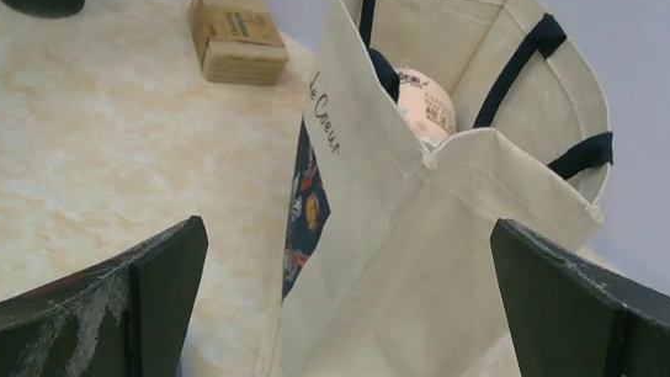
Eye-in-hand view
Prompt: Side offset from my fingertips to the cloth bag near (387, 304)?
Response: Right: 23 millimetres

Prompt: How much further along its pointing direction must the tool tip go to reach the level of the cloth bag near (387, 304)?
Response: Approximately 65 millimetres

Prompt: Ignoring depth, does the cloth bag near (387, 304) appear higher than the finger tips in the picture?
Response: No

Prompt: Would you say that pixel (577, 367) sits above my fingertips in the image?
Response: No

